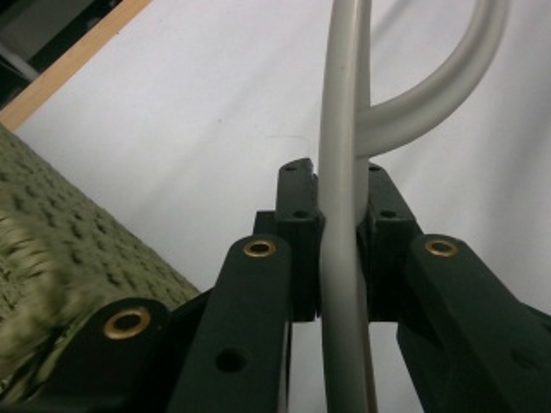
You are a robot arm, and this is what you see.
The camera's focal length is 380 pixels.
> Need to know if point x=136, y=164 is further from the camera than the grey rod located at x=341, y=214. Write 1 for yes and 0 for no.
1
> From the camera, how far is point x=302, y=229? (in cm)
8.3
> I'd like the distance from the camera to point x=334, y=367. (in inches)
3.0
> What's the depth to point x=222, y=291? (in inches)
2.6
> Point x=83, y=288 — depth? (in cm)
7.5
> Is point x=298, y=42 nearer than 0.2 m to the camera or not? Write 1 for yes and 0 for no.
0
